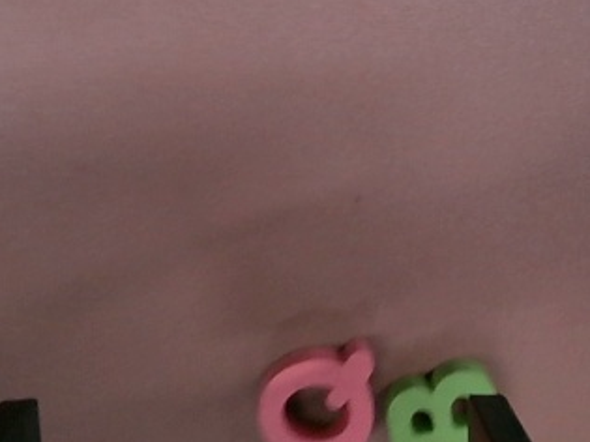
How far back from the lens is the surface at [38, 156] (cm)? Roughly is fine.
19 centimetres.
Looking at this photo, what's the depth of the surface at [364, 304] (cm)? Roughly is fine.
21 centimetres.
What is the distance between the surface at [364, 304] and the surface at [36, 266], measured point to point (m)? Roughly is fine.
0.09 metres.
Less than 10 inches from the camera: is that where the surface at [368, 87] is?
Yes.
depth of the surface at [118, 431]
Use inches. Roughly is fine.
9 inches.
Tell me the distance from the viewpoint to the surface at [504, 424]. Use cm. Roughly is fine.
14 centimetres.
